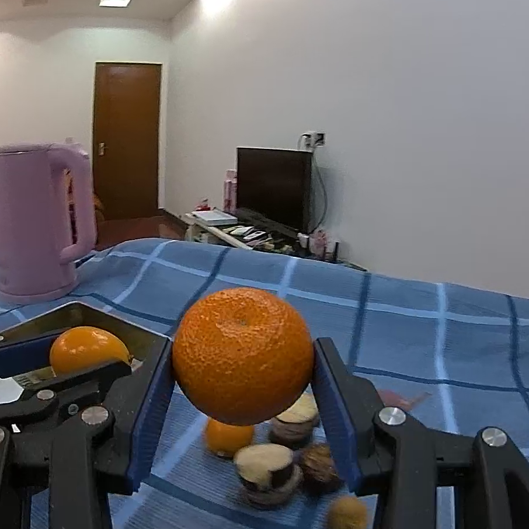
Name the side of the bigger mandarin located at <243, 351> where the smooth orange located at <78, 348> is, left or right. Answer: left
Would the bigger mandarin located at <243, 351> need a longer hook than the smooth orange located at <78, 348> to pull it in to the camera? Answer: no
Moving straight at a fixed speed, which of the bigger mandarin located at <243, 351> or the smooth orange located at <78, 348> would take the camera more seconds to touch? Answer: the smooth orange
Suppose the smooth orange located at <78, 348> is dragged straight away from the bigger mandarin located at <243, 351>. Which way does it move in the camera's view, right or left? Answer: left
